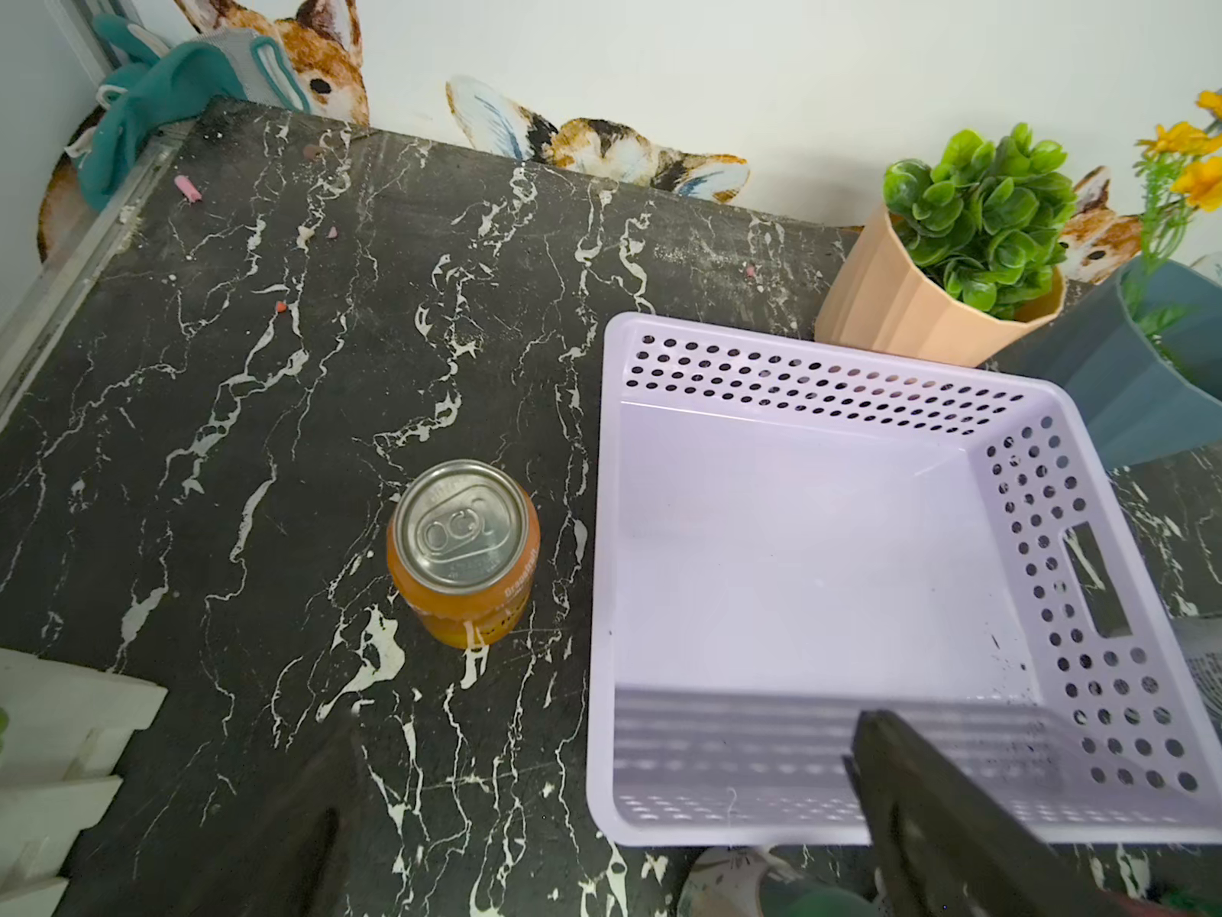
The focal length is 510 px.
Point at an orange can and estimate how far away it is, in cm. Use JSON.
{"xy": [464, 552], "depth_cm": 20.6}
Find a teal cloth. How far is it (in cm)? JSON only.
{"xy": [151, 97], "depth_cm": 39.7}
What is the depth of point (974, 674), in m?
0.35
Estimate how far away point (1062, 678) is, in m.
0.34
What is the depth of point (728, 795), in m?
0.28
